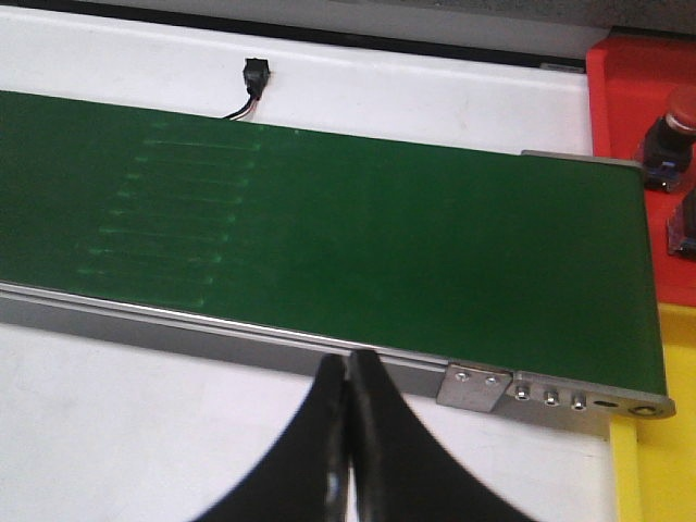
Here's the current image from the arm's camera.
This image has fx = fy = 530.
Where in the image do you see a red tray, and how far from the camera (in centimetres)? 636,76, 47 centimetres
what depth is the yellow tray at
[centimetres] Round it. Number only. 31
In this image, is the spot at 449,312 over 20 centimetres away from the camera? yes
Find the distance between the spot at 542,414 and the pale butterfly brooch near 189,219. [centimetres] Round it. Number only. not in this picture
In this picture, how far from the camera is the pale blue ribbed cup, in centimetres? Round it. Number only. not in this picture
